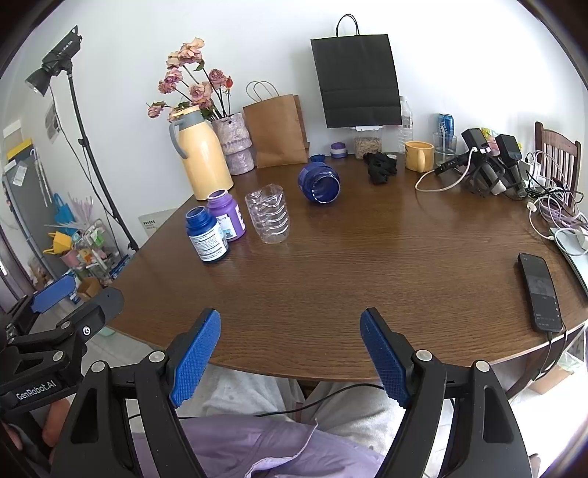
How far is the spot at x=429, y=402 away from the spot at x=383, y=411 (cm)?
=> Approx. 28.1 cm
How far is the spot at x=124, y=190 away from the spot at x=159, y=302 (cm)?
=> Approx. 125.5 cm
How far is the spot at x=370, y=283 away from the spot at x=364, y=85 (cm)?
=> Approx. 61.1 cm
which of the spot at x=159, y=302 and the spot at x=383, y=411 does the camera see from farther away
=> The spot at x=159, y=302
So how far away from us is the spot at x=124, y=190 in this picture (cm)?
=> Approx. 114.0 cm
